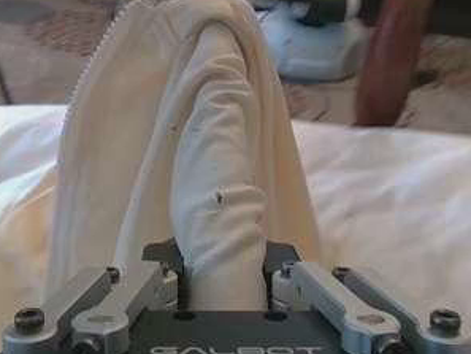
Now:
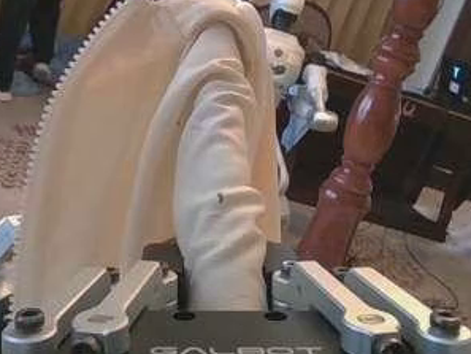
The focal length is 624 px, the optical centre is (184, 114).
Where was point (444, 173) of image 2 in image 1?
out of view
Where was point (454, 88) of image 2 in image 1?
out of view
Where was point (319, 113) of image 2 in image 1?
out of view
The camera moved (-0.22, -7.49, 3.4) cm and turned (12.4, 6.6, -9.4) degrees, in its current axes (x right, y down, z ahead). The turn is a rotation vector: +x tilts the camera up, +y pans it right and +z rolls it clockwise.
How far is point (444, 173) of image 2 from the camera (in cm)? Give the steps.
Match in image 1: out of view, so can't triangulate
Depth by eye: about 399.4 cm
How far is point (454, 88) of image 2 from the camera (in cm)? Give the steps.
Match in image 1: out of view, so can't triangulate
Depth by eye: about 365.4 cm
